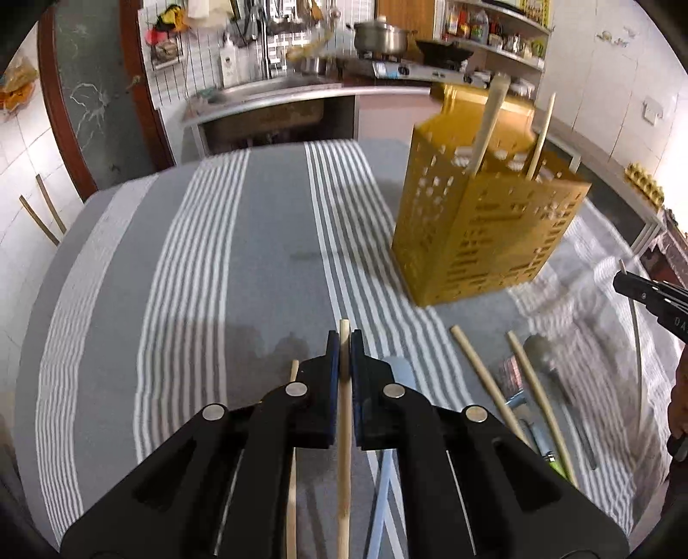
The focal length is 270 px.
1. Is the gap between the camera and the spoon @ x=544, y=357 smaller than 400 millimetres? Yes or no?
yes
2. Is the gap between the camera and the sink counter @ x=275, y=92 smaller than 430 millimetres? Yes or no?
no
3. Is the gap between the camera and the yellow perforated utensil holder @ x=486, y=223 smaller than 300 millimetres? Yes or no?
yes
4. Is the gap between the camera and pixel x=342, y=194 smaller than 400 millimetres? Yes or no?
yes
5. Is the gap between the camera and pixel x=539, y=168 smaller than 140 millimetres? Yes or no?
no
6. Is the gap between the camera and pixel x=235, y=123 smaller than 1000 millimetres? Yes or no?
yes
